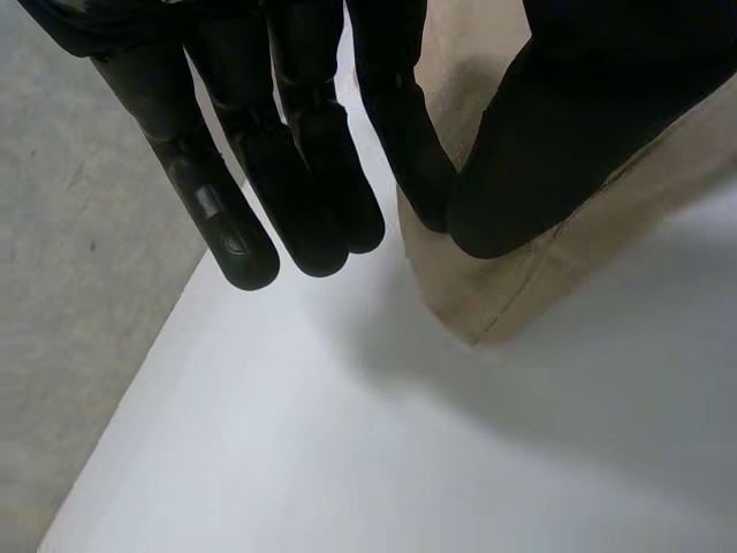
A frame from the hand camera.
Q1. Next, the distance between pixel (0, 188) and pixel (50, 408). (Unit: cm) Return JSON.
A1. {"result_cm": 21.9}

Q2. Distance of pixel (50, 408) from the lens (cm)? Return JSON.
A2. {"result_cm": 45.3}

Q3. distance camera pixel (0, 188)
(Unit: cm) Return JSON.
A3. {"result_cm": 41.2}

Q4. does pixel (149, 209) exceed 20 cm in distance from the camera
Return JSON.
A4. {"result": true}

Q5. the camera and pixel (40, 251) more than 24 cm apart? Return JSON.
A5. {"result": true}

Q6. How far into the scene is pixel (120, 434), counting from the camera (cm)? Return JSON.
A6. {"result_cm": 43.2}

